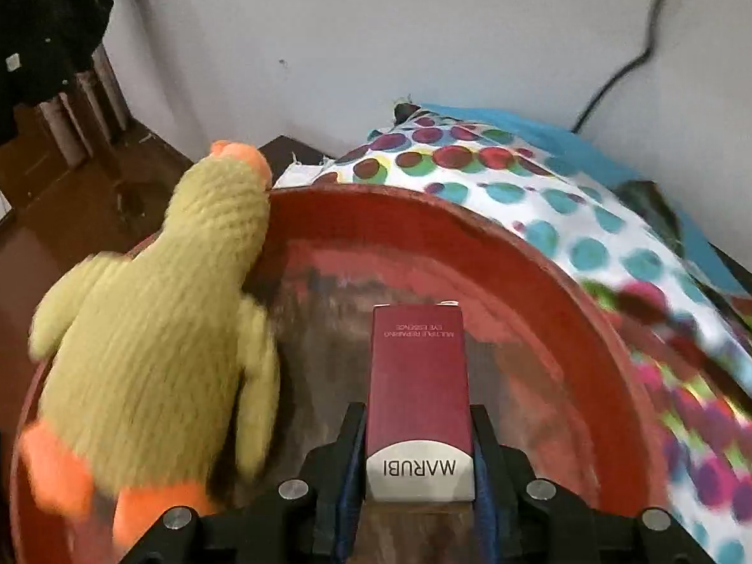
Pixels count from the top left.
Length of the straight line joining the dark red box at [418, 392] and the yellow plush duck at [164, 343]? (in inches)
Answer: about 4.1 in
i need the depth for the red tray
(in inches)
Answer: about 6.9 in
I need the width of the dark red box. (in inches)
Answer: about 1.1 in
Need depth of the spotted cloth from the camera. (in inches)
Answer: about 8.2 in
Which of the dark red box and the yellow plush duck is at the greater distance from the camera?
Answer: the yellow plush duck
